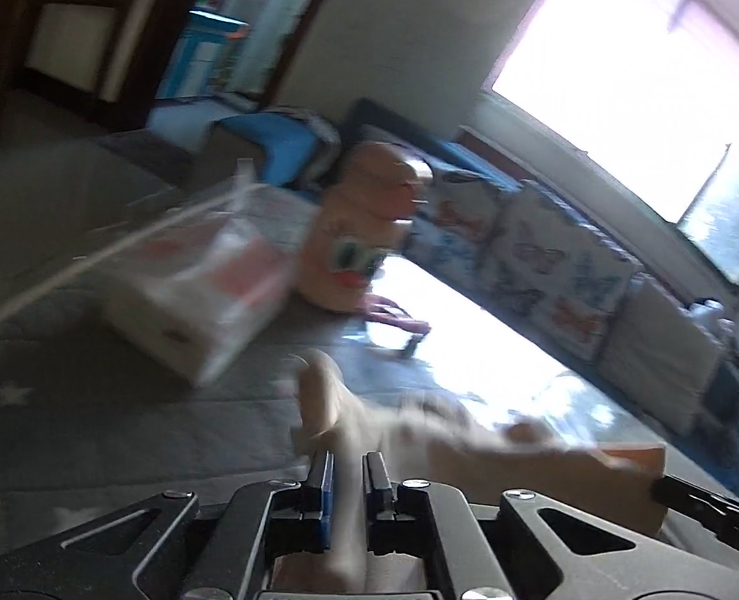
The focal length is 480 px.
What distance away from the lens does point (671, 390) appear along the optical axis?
1.764 metres

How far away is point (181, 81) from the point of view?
289.0 centimetres

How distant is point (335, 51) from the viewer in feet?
6.159

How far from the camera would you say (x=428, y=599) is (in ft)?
0.189

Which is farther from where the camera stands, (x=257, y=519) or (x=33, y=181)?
(x=33, y=181)

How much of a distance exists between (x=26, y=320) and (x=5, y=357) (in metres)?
0.036

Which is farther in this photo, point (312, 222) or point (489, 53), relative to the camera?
point (489, 53)

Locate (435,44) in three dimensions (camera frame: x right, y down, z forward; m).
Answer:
(0.283, -1.079, 1.803)

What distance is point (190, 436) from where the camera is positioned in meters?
0.257

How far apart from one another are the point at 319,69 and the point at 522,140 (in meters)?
1.151

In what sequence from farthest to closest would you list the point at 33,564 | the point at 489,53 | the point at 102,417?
1. the point at 489,53
2. the point at 102,417
3. the point at 33,564

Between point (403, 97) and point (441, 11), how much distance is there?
429mm

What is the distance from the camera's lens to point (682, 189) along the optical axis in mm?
2417

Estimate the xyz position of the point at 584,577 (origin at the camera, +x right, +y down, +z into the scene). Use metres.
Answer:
(0.034, 0.041, 0.059)

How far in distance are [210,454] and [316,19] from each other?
6.796 feet

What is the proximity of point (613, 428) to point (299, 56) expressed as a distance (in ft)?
6.354

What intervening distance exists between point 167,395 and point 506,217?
67.23 inches

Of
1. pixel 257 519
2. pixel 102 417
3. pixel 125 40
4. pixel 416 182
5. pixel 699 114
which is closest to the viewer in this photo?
pixel 257 519

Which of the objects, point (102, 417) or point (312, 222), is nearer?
point (102, 417)

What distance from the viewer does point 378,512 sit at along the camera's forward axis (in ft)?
0.334

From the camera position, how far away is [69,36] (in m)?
1.962

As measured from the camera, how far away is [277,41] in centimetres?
357.1

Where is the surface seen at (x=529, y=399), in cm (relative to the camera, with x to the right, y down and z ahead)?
(18.2, 10.9, 51.4)
